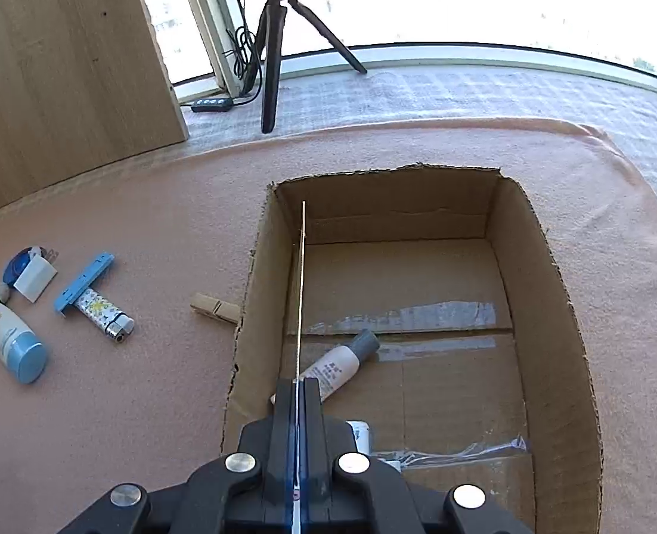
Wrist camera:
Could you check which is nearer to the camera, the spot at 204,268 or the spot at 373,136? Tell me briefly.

I'd say the spot at 204,268.

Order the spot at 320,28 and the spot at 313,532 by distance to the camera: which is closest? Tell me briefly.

I'd say the spot at 313,532.

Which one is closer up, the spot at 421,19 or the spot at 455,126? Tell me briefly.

The spot at 455,126, by the look of it.

